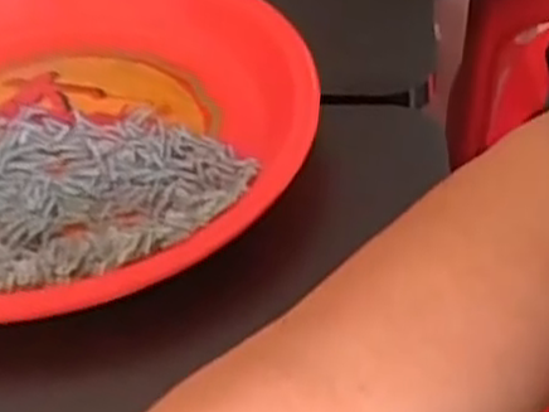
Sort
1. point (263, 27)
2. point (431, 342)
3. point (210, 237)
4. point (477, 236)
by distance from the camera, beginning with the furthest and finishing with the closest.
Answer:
point (263, 27)
point (210, 237)
point (477, 236)
point (431, 342)

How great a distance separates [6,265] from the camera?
387 mm

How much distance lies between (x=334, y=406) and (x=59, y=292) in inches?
6.28

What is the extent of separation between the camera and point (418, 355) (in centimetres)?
26.5

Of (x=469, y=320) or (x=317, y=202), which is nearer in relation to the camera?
(x=469, y=320)

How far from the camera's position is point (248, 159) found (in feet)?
1.421

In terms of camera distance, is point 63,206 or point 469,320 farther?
point 63,206

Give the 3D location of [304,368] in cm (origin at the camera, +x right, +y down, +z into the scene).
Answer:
(0.8, 4.3, 24.8)

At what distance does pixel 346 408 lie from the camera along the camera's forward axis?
0.807 feet

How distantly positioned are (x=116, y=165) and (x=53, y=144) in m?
0.034

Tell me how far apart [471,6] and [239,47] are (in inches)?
30.40

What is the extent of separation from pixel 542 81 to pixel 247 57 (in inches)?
23.62

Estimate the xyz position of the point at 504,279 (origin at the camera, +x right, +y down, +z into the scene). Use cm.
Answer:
(7.3, 2.3, 28.9)

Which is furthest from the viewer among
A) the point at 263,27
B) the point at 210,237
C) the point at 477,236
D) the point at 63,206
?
the point at 263,27

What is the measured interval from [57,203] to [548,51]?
68.6cm

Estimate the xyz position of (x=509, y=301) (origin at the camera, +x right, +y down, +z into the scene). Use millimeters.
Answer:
(74, 30, 286)

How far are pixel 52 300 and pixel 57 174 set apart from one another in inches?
3.15

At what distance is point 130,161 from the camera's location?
1.428 ft

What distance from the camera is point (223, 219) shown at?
1.265ft

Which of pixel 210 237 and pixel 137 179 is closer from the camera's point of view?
pixel 210 237

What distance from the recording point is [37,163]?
440 mm

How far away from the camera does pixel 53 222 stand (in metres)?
0.416

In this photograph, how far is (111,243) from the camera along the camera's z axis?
1.259 ft
